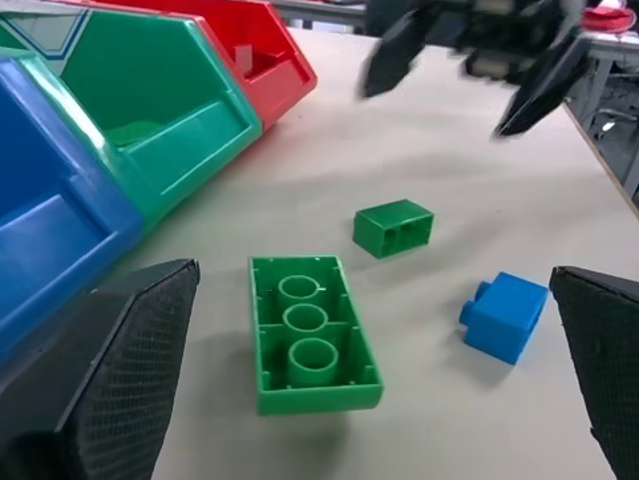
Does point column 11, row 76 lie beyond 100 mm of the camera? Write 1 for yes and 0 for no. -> 1
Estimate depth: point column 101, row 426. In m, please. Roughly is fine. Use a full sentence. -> From where the picture was taken, point column 101, row 426 is about 0.06 m away.
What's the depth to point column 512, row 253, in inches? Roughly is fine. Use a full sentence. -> The range from the camera to point column 512, row 253 is 10 in.
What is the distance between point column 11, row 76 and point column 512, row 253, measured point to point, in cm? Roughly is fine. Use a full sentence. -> Taking depth into account, point column 11, row 76 and point column 512, row 253 are 22 cm apart.
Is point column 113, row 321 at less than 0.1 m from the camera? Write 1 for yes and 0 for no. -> 1
